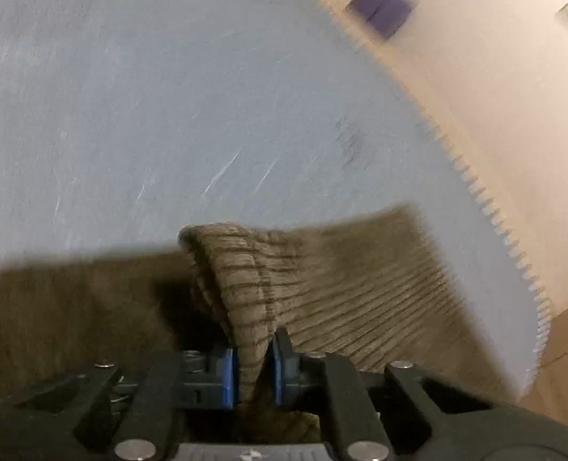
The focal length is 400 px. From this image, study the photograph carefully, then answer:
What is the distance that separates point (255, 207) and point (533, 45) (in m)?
1.347

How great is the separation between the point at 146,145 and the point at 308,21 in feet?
2.572

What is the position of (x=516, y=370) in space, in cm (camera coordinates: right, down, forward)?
(34.3, 19.9, 47.9)

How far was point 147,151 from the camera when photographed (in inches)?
10.68

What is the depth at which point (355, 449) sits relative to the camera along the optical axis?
0.061 m

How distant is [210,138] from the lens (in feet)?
1.081

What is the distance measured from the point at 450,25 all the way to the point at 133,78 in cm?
137.5

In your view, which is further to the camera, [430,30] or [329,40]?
[430,30]

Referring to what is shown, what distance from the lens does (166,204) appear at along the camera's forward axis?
25.4cm

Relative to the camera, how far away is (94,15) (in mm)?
338

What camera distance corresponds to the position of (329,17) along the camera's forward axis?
3.694ft

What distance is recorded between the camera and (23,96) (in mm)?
221

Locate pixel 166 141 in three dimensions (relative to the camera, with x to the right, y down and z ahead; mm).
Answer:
(-90, -69, 290)

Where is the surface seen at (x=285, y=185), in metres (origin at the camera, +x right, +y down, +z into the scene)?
(0.001, -0.041, 0.360)

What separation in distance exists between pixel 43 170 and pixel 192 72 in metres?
0.224

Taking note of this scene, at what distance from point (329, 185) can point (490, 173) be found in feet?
3.565

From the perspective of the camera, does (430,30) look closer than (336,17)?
No

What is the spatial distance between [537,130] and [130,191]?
4.424 feet

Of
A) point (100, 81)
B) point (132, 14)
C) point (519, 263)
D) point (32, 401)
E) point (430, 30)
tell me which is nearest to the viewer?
point (32, 401)

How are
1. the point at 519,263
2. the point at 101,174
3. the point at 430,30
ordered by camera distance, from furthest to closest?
the point at 430,30, the point at 519,263, the point at 101,174

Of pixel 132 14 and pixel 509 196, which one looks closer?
pixel 132 14

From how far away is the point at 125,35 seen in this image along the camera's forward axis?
34.7 cm

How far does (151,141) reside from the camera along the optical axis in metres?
0.280
